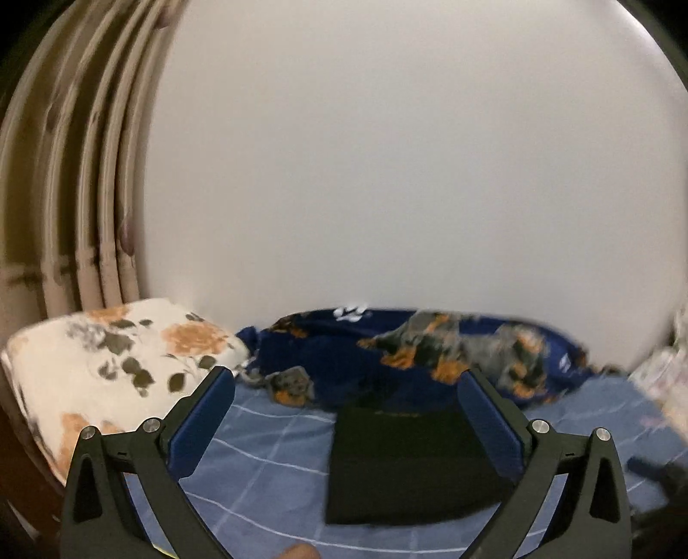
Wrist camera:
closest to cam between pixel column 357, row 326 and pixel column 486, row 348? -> pixel column 486, row 348
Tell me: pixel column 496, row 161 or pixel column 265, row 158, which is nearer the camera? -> pixel column 496, row 161
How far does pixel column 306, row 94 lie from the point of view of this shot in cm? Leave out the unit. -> 53.2
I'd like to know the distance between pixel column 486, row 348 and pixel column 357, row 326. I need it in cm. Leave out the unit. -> 28.8
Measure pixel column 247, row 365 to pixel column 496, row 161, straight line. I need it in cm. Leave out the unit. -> 78.9
